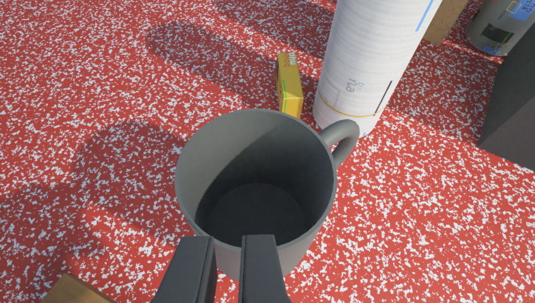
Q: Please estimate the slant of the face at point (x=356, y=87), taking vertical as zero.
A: 0 deg
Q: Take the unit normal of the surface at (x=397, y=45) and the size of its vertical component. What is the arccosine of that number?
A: 90 deg
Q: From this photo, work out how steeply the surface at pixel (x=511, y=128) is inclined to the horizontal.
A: 90 deg
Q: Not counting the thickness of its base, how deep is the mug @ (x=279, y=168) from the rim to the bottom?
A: 0.08 meters
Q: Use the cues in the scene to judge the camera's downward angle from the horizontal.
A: 58 deg
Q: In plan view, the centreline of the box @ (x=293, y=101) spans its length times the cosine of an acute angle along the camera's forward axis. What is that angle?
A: 6 deg
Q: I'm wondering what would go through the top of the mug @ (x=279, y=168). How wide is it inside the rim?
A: 0.07 meters
